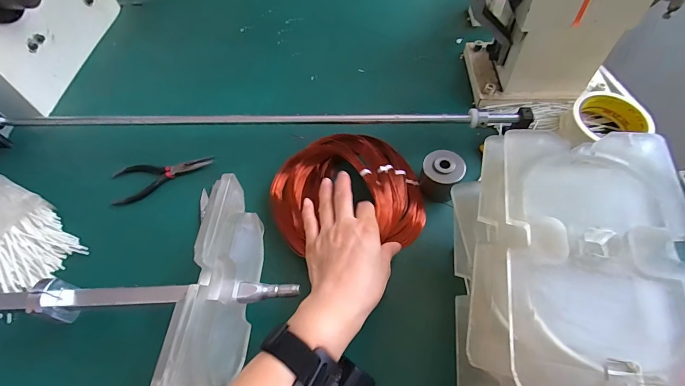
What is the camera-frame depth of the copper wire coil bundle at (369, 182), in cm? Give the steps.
Edge pixels: (269, 196), (423, 197)
True size across the line of sight ≈ 18.3 cm
Size in the image = √((423 − 269)² + (197 − 196)²) = 154 px
Focal length ≈ 350 px
Distance = focal length × true size / size in the image = 350 × 18.3 / 154 = 41.6 cm
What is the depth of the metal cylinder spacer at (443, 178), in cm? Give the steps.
Edge pixels: (442, 149), (442, 203)
True size across the line of sight ≈ 6.3 cm
Size in the image = 203 − 149 = 54 px
Distance = focal length × true size / size in the image = 350 × 6.3 / 54 = 40.8 cm
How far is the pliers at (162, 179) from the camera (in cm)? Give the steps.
Edge pixels: (113, 205), (212, 156)
True size across the line of sight ≈ 14.7 cm
Size in the image = √((212 − 113)² + (205 − 156)²) = 110 px
Distance = focal length × true size / size in the image = 350 × 14.7 / 110 = 46.8 cm
